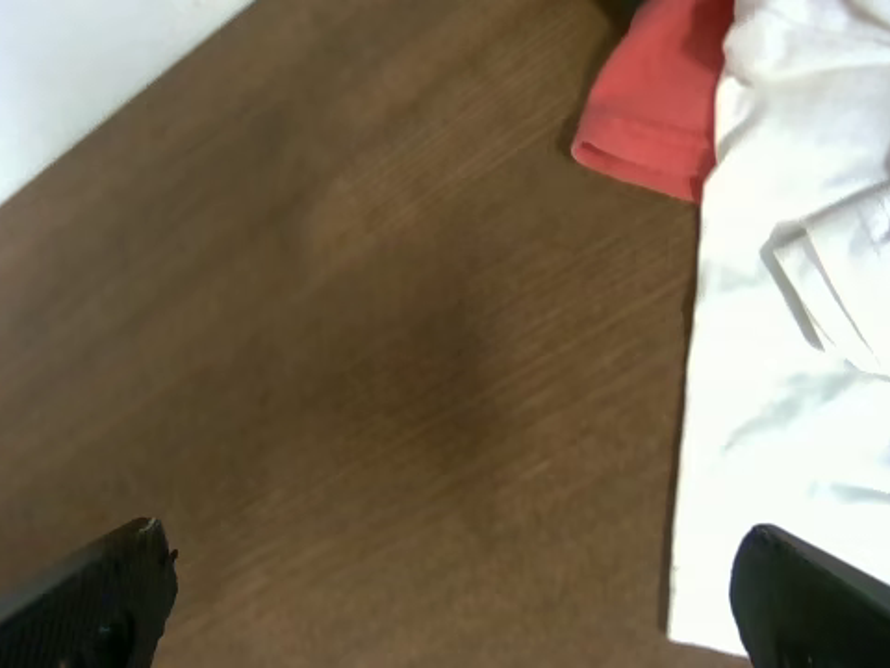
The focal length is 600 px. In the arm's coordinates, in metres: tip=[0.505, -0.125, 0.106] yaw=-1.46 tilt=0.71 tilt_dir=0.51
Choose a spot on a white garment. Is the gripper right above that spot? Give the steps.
White garment: pixel (868, 398)
Going straight down, the gripper lands at: (559, 507)
Error right in the image ≈ 0.090 m
Error up in the image ≈ 0.033 m
Image right, in the arm's axes = (cos(yaw), sin(yaw)) = (cos(-1.46), sin(-1.46)) = (0.111, -0.994)
Image up, in the arm's axes = (-sin(yaw), cos(yaw)) = (0.994, 0.111)
Move = error right × image right + error up × image up = 0.090 × (0.111, -0.994) + 0.033 × (0.994, 0.111) = (0.043, -0.086) m
Target = tip + move = (0.505, -0.125) + (0.043, -0.086) = (0.548, -0.211) m
Length of the move = √(0.043² + (-0.086)²) = 0.096 m
Lined up (within 0.02 m)? 0.096 ≥ 0.02, so no
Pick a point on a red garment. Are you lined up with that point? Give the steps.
Red garment: pixel (646, 132)
Going straight down, the gripper lands at: (559, 507)
Error right in the image ≈ 0.035 m
Error up in the image ≈ 0.124 m
Image right, in the arm's axes = (cos(yaw), sin(yaw)) = (cos(-1.46), sin(-1.46)) = (0.111, -0.994)
Image up, in the arm's axes = (-sin(yaw), cos(yaw)) = (0.994, 0.111)
Move = error right × image right + error up × image up = 0.035 × (0.111, -0.994) + 0.124 × (0.994, 0.111) = (0.127, -0.021) m
Target = tip + move = (0.505, -0.125) + (0.127, -0.021) = (0.632, -0.146) m
Length of the move = √(0.127² + (-0.021)²) = 0.129 m
Lined up (within 0.02 m)? 0.129 ≥ 0.02, so no
